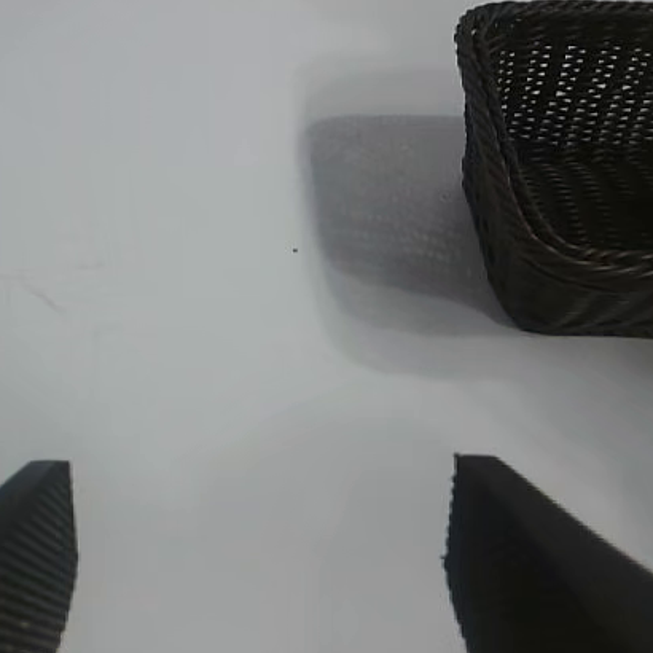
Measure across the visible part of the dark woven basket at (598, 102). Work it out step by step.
Real size ≈ 18.6 cm
Edges: (612, 2), (612, 333)
Size in the image = 333 - 2 = 331 px
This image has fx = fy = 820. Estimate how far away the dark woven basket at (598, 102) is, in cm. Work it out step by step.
Depth = focal length · real size / size in the image = 820 · 18.6 / 331 = 46.1 cm
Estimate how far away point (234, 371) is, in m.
0.419
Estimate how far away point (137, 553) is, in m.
0.358
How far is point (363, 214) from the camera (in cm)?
49.5
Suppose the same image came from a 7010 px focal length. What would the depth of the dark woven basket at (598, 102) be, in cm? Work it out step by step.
Depth = focal length · real size / size in the image = 7010 · 18.6 / 331 = 393.9 cm
